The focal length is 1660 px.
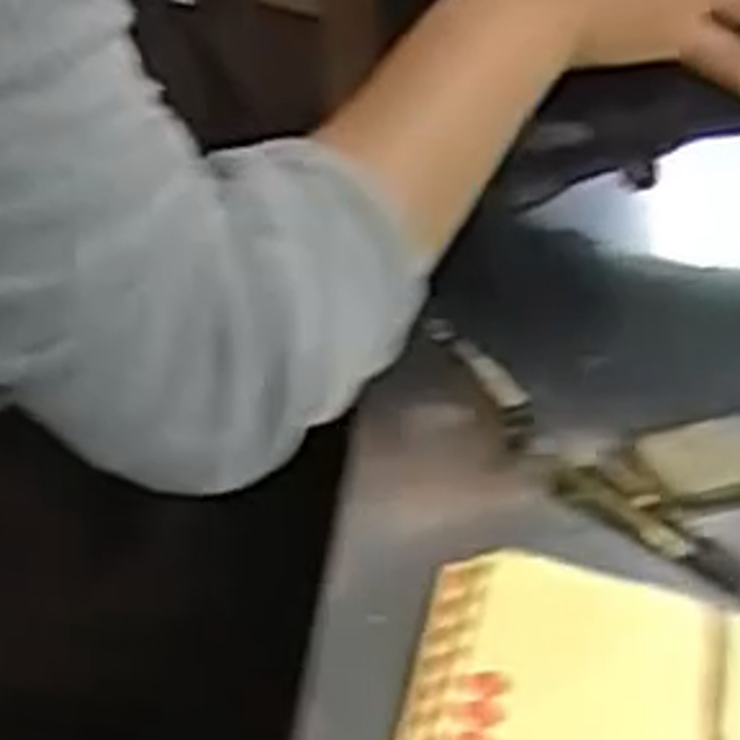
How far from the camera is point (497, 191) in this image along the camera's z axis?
2.546 ft

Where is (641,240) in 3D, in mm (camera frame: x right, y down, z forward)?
(162, -77, 993)

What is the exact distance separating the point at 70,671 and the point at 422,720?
0.272 meters

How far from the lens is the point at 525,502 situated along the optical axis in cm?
70.0

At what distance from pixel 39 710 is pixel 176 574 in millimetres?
112

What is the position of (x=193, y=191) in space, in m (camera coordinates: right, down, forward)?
(-0.064, -0.064, 0.606)

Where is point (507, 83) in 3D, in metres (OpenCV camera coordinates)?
(0.059, -0.122, 0.717)

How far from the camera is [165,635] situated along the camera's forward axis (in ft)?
2.491

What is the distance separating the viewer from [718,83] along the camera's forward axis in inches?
29.48

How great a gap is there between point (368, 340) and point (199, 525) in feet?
0.446

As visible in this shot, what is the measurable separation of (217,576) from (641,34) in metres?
0.303

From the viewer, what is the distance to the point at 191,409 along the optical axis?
0.601m

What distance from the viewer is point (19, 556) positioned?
74.8cm

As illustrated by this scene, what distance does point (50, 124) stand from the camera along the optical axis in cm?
55.1

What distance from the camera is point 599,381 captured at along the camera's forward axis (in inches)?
33.46

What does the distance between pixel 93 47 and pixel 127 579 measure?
26.3cm

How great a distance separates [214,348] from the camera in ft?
1.907

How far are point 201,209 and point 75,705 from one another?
0.301m
